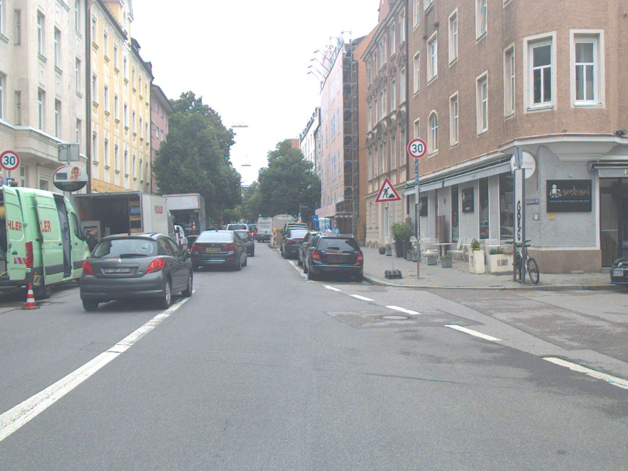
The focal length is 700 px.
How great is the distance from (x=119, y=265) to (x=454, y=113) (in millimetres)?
20595

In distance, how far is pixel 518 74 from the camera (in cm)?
2135

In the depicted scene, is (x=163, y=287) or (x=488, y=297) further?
(x=488, y=297)

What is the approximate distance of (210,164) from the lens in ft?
222

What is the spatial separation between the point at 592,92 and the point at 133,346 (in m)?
16.8

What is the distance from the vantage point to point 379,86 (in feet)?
155

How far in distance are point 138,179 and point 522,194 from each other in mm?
50448

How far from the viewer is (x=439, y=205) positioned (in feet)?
107

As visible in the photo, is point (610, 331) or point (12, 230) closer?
point (610, 331)

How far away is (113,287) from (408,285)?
360 inches

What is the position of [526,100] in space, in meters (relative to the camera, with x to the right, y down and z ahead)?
(6.43, -3.91, 21.10)

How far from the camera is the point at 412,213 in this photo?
38.2 metres

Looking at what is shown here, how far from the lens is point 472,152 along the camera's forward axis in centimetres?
2741

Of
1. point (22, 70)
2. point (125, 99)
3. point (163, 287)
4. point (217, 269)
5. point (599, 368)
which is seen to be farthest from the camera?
point (125, 99)

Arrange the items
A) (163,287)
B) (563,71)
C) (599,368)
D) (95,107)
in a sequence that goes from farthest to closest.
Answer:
1. (95,107)
2. (563,71)
3. (163,287)
4. (599,368)

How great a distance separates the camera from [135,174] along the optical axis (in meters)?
62.9

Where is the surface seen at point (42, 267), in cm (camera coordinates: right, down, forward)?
(-647, 73, 1657)

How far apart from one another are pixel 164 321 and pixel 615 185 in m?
16.7

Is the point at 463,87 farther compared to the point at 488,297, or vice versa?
the point at 463,87

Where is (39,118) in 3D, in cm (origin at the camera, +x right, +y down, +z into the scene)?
(-1310, -531, 3314)

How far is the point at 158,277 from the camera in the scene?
1338 cm

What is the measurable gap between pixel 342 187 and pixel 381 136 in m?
12.0

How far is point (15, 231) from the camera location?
1532cm
